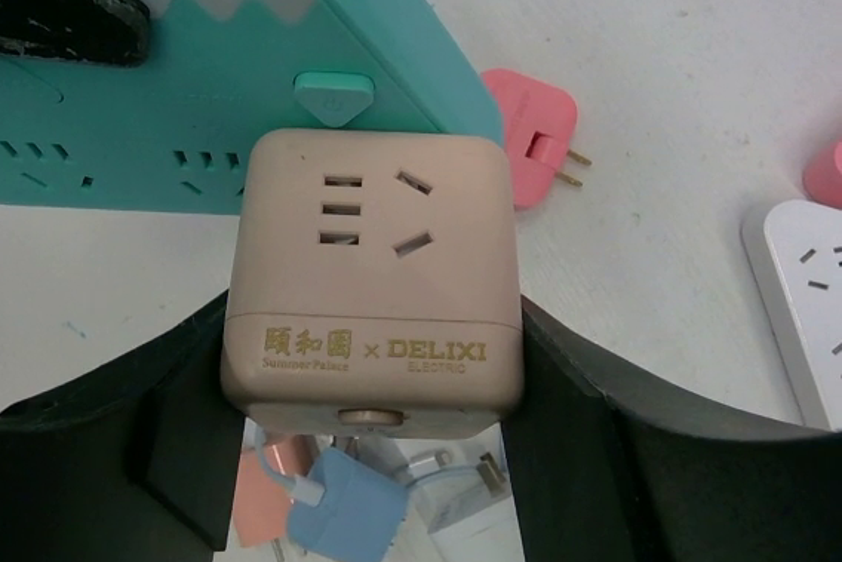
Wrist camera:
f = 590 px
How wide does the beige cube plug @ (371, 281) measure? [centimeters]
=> about 5.5 centimeters
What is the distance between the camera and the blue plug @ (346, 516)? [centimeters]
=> about 25.9 centimeters
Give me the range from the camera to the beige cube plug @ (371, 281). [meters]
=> about 0.108 meters
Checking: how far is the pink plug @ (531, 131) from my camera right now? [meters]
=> about 0.293 meters
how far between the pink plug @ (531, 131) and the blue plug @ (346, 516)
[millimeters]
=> about 202 millimeters
